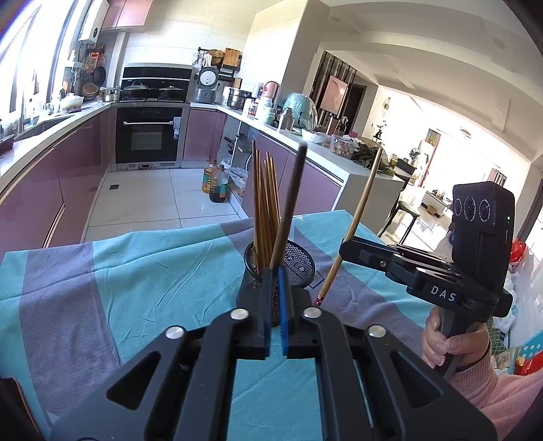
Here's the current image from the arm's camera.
The distance between the lens and the spot at pixel 270,139 is 1.25 m.
The distance between the lens and the spot at pixel 352,65 is 3.04 m.
The distance between the lens and the spot at pixel 168,92 is 1.80 m.
The distance between the lens and the spot at pixel 132,68 is 1.54 m.
The distance between the lens and the spot at pixel 200,363 is 0.05 m.
